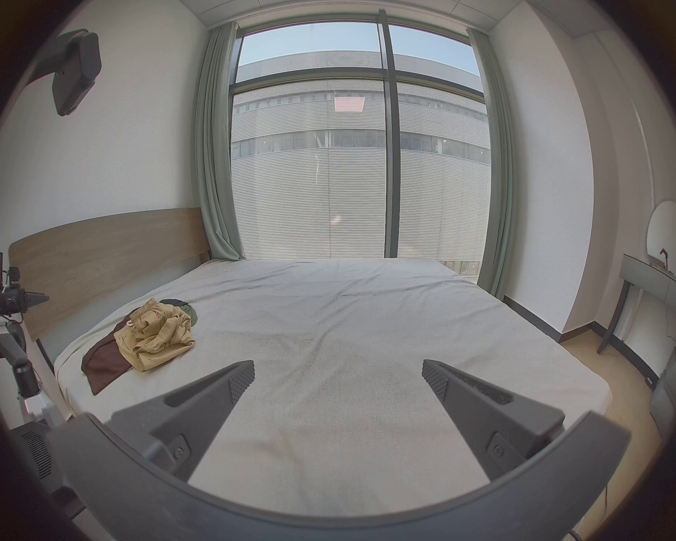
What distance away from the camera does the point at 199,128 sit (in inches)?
40.36

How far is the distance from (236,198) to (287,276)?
39.51 inches

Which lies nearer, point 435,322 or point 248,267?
point 435,322

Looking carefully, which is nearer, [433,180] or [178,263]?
[178,263]

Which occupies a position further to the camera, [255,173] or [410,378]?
[255,173]

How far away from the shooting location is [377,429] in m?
0.263

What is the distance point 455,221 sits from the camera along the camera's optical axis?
1.388 meters

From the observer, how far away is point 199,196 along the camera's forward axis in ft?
3.971

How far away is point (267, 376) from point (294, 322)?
0.239m

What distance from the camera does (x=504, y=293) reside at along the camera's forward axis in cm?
131.7

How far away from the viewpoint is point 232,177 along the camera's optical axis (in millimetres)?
1394

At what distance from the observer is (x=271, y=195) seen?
4.794 feet

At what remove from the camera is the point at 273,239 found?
5.153 feet

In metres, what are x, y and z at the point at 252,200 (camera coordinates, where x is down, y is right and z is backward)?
(-0.620, -0.756, -1.468)

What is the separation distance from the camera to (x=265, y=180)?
1.420m

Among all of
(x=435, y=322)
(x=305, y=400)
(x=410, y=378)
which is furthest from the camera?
(x=435, y=322)

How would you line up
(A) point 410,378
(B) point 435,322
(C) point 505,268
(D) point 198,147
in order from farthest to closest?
(C) point 505,268
(D) point 198,147
(B) point 435,322
(A) point 410,378

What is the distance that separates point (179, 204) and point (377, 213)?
64.64 inches

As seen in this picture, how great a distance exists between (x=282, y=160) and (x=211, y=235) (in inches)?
34.01

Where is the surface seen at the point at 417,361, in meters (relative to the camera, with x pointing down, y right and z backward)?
(0.233, 0.205, -0.419)

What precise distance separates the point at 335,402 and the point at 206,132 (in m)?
1.893

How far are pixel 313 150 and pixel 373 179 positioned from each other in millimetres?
558

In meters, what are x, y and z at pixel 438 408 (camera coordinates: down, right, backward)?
(0.277, 0.203, -0.284)
